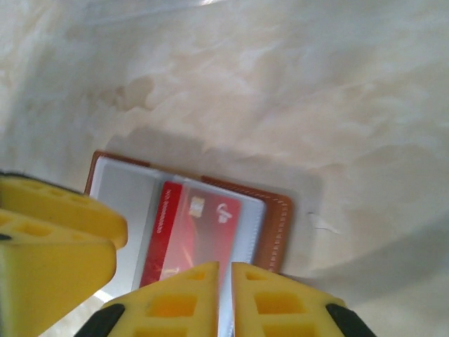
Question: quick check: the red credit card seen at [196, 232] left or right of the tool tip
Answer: left

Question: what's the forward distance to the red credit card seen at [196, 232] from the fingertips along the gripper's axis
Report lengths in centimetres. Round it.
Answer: 6

